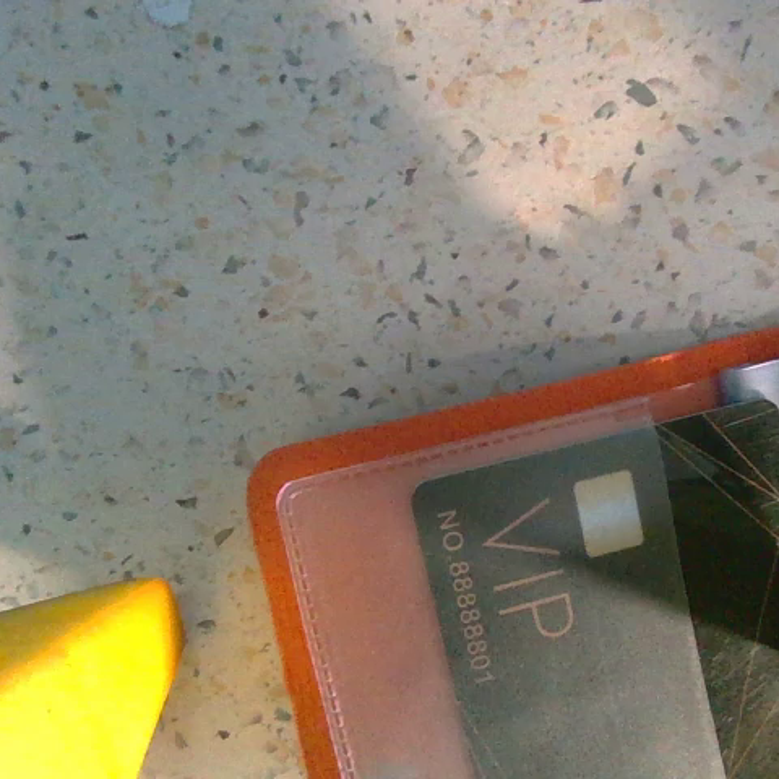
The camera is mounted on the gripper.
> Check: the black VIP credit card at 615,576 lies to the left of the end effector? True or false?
false
